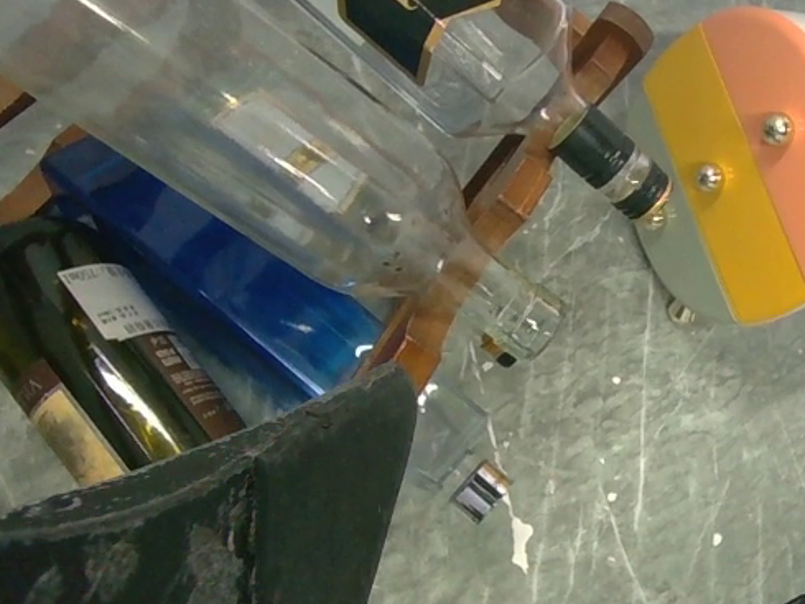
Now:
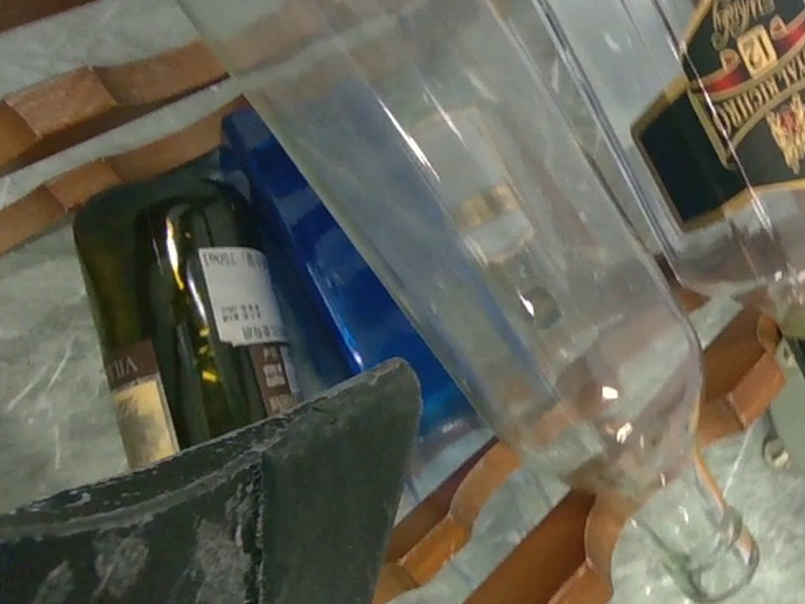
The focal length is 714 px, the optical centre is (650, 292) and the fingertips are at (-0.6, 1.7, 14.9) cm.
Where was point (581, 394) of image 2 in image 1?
[372, 222]
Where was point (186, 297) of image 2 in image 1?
[69, 319]
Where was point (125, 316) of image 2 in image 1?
[19, 351]
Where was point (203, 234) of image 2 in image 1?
[60, 261]
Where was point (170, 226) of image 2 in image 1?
[31, 266]
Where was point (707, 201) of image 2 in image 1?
[414, 48]
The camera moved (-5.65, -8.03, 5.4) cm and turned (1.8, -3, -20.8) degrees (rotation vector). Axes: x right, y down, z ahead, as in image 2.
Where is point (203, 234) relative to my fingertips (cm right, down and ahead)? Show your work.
In image 1: (60, 261)
Lens distortion: small
With the camera's turn undone = (60, 261) rotated by (-1.8, 3, 20.8) degrees = (165, 92)
Shift in y = 92 - 234 = -142 px
Pixels from centre = 92 - 292 = -200 px
Depth = (focal length × move down - pixels from centre × move ahead) / shift = (714 × (-8.03) - (-200) × 5.4) / (-142) = (-5733.42 - (-1080)) / (-142) = -4653.42 / (-142) = 32.8 cm
Right of the camera ≈ -20.8 cm
Down from the camera ≈ -2.7 cm
Offset = (right, down, depth) - fingertips = (-20.8, -2.7, 32.8) - (-0.6, 1.7, 14.9) = (-20.2, -4.4, 17.9) cm
Between the fingers? no
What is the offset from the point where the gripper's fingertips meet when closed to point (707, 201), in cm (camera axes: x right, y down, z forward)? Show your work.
In image 1: (414, 48)
Lens distortion: small
With the camera's turn undone = (414, 48) rotated by (-1.8, 3, 20.8) degrees = (551, 16)
Shift in y = 16 - 201 = -185 px
Pixels from centre = 16 - 292 = -276 px
Depth = (focal length × move down - pixels from centre × move ahead) / shift = (714 × (-8.03) - (-276) × 5.4) / (-185) = (-5733.42 - (-1490.4)) / (-185) = -4243.02 / (-185) = 22.9 cm
Right of the camera = (x - centre x) × depth / focal length = (707 - 650) × 22.9 / 714 = 1.8 cm
Down from the camera = (y - centre y) × depth / focal length = (201 - 292) × 22.9 / 714 = -2.9 cm
Offset = (right, down, depth) - fingertips = (1.8, -2.9, 22.9) - (-0.6, 1.7, 14.9) = (2.4, -4.6, 8.0) cm
Between the fingers? no
